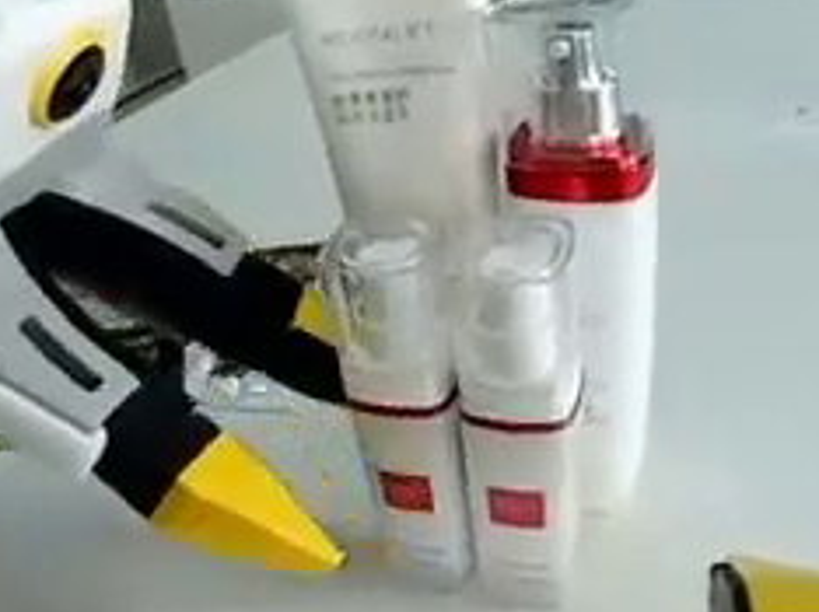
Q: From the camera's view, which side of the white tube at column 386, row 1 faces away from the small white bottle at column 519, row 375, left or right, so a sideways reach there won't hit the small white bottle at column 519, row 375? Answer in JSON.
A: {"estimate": "left"}
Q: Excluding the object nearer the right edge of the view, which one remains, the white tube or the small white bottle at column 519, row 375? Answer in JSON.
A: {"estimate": "the white tube"}
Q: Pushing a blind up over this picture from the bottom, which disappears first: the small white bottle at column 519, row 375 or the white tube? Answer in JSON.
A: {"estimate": "the small white bottle"}
